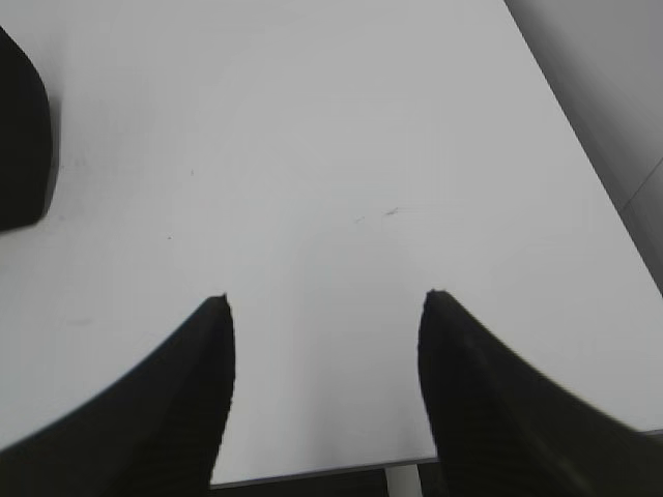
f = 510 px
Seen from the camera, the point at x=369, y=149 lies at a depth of 17.0 inches.
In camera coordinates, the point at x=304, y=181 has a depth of 16.4 inches.
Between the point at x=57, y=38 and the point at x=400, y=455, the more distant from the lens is the point at x=57, y=38.
